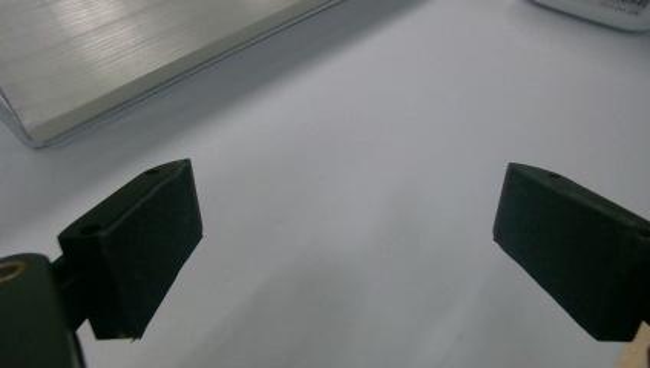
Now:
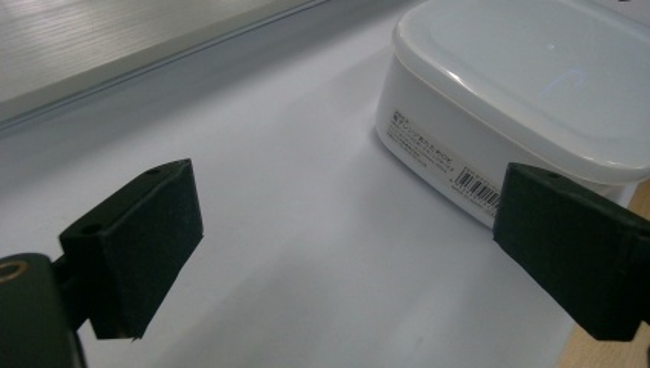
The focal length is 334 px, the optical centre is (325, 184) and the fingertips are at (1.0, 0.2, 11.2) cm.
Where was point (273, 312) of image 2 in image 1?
[303, 308]
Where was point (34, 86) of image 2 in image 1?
[87, 98]
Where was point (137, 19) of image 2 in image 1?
[175, 28]
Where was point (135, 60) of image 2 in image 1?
[175, 68]
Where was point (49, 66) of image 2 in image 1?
[100, 79]
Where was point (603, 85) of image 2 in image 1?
out of view
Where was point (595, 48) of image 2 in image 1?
out of view
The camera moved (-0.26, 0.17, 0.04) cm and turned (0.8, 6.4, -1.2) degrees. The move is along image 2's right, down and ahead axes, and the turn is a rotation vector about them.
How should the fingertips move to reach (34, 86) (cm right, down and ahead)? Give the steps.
Match in image 1: (87, 98)
Lens distortion: small
Without the rotation = (87, 98) rotated by (-0.8, -6.4, 1.2) degrees = (29, 89)
Disparity in x = 29 - 34 = -5 px, too small to triangulate
Depth by eye ~ 16.3 cm
Right of the camera = (x - centre x) * depth / focal length = (34 - 325) * 16.3 / 334 = -14.2 cm
Down from the camera = (y - centre y) * depth / focal length = (86 - 184) * 16.3 / 334 = -4.8 cm
Offset = (right, down, depth) - fingertips = (-14.2, -4.8, 16.3) - (1.0, 0.2, 11.2) = (-15.2, -5.0, 5.1) cm
Would the fingertips close on that exact spot? no
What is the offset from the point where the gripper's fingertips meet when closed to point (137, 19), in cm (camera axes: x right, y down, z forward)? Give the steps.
Match in image 1: (175, 28)
Lens distortion: small
Without the rotation = (175, 28) rotated by (-0.8, -6.4, 1.2) degrees = (132, 21)
Disparity in x = 132 - 137 = -5 px, too small to triangulate
Depth by eye ~ 20.7 cm
Right of the camera ~ -11.8 cm
Down from the camera ~ -10.4 cm
Offset = (right, down, depth) - fingertips = (-11.8, -10.4, 20.7) - (1.0, 0.2, 11.2) = (-12.8, -10.6, 9.5) cm
Would the fingertips close on that exact spot? no
